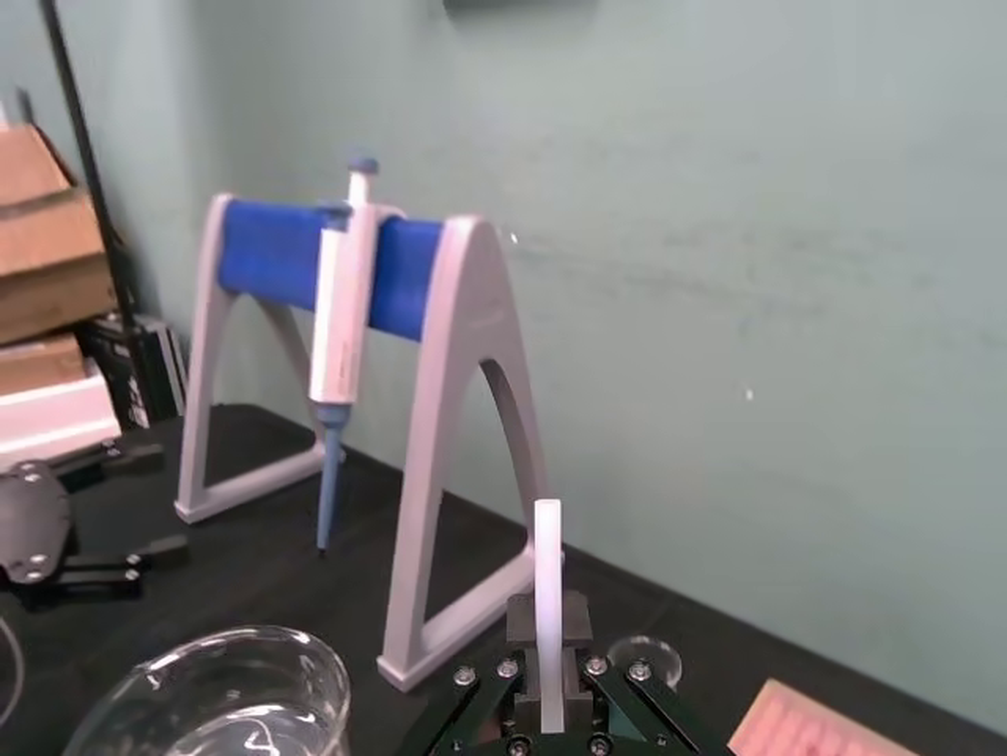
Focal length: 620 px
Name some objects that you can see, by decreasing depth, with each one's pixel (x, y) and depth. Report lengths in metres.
- cardboard box: [54, 266]; 1.450 m
- cardboard box: [59, 359]; 1.441 m
- blue white pipette stand: [318, 276]; 0.427 m
- small clear glass container: [663, 660]; 0.340 m
- small clear glass container: [241, 690]; 0.265 m

